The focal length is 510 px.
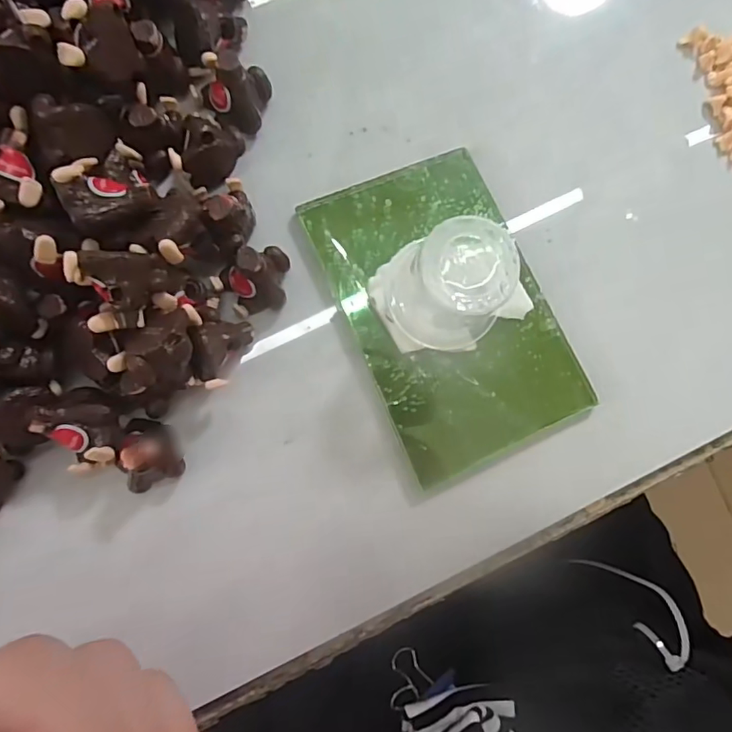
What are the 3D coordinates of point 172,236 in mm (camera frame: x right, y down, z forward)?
(-54, -37, 144)

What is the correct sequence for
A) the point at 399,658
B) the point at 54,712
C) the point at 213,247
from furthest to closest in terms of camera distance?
the point at 399,658 > the point at 213,247 > the point at 54,712

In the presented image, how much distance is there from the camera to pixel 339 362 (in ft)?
0.573

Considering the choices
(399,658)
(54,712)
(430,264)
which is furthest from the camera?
(399,658)

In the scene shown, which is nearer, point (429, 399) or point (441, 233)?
point (441, 233)

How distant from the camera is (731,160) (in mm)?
188

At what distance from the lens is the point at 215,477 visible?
170mm

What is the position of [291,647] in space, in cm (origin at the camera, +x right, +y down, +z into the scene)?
(-2.4, 9.2, 16.8)

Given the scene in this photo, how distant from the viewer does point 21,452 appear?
158 millimetres

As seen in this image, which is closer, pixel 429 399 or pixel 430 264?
pixel 430 264

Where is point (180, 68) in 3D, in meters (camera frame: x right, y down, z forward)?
(-0.061, -0.098, 0.168)

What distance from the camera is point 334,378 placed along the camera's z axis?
0.571 feet

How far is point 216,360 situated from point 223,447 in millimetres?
32

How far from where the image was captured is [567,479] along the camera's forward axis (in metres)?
0.181

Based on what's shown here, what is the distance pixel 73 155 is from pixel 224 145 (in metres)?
0.043

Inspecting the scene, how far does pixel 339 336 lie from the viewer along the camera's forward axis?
174 mm

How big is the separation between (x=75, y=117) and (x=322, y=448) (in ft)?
0.401

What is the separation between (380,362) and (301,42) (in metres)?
0.118

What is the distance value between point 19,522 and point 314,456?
9.7 cm

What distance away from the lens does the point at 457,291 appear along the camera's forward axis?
137 millimetres

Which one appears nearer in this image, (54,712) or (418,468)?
(54,712)

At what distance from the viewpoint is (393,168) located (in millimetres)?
179

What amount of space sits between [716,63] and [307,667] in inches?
10.26
